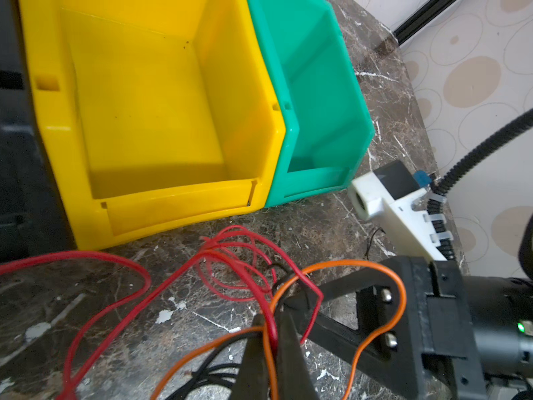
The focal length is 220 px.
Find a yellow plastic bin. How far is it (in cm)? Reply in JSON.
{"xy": [161, 122], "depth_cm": 18.3}
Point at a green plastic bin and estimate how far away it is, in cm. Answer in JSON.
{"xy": [303, 47], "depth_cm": 26.0}
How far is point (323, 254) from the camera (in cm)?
25.4
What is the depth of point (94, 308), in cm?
13.6
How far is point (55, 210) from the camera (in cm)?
9.7
